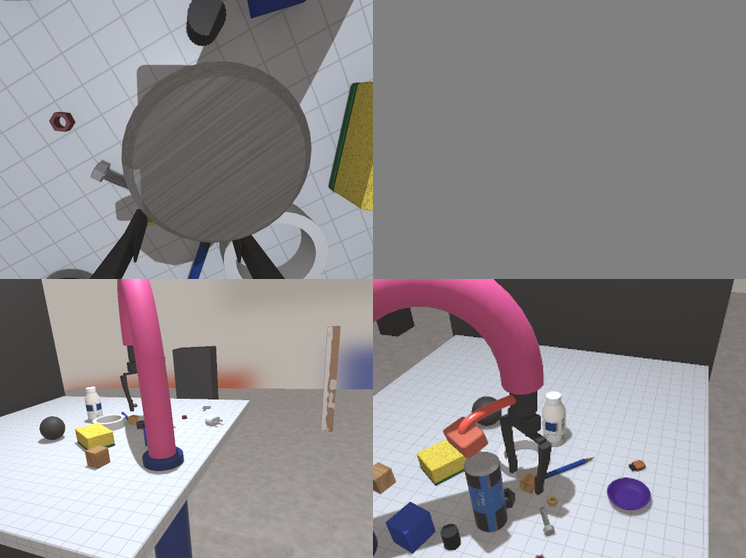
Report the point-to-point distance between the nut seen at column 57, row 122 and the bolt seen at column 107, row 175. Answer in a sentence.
The distance of the nut seen at column 57, row 122 from the bolt seen at column 107, row 175 is about 6.4 centimetres.
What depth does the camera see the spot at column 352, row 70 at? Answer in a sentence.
Seen from the camera, the spot at column 352, row 70 lies at a depth of 17.7 centimetres.
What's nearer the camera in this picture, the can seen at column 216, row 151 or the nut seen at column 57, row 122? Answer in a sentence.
Weighing the can seen at column 216, row 151 against the nut seen at column 57, row 122 for camera distance, the nearer is the can.
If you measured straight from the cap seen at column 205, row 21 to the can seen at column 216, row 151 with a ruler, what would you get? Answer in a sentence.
The estimated distance from the can seen at column 216, row 151 to the cap seen at column 205, row 21 is 12.0 centimetres.
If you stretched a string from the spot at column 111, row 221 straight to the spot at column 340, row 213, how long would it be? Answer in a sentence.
The straight-line distance between the spot at column 111, row 221 and the spot at column 340, row 213 is 23.8 centimetres.
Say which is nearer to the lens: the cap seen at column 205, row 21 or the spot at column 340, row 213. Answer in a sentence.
Between the spot at column 340, row 213 and the cap seen at column 205, row 21, the nearer to the camera turns out to be the cap seen at column 205, row 21.
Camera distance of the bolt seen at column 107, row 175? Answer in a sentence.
Looking through the camera, the bolt seen at column 107, row 175 is about 18.3 centimetres away.
